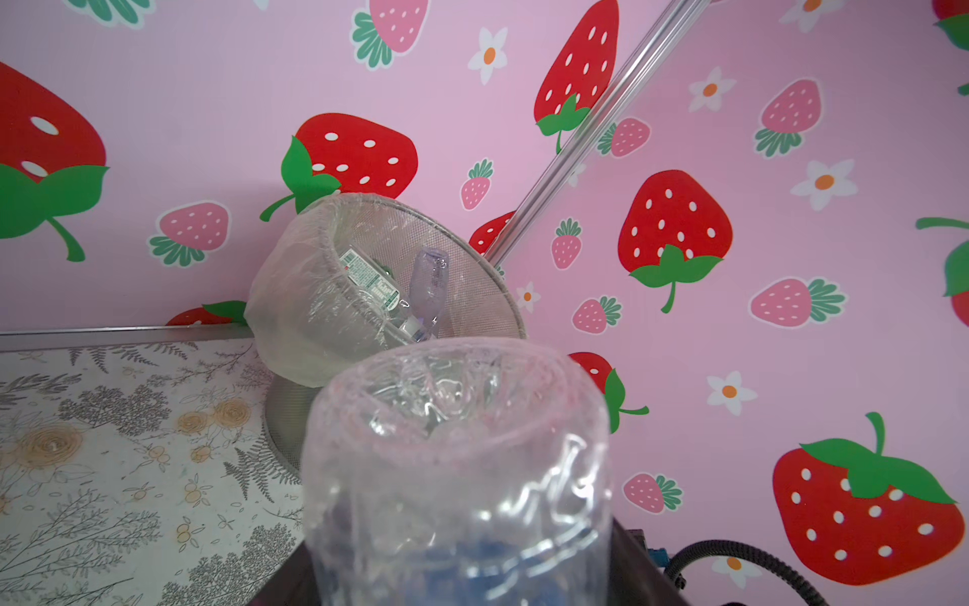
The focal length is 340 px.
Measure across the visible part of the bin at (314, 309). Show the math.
Real span ≈ 28.0 cm
Edge pixels: (264, 363), (465, 242)
Span in the image = sqrt((465 - 264)^2 + (363 - 242)^2) = 235 px
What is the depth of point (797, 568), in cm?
49.6
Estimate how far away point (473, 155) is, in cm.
56.6
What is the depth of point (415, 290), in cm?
47.1
